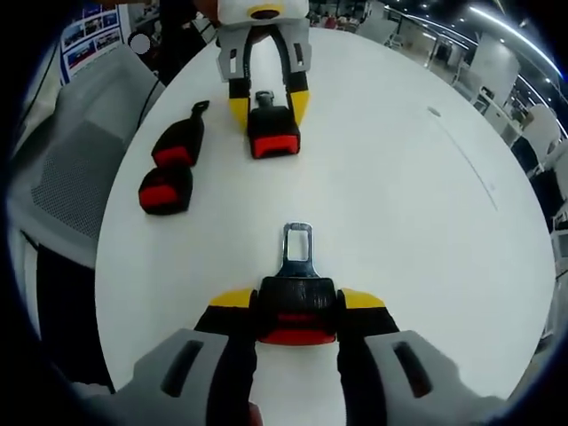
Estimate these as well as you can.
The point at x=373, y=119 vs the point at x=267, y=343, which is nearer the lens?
The point at x=267, y=343 sits closer.
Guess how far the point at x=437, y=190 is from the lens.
The camera is 7.6 inches from the point at x=437, y=190.
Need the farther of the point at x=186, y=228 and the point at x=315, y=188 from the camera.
The point at x=315, y=188.
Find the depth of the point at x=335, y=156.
About 8.1 inches.
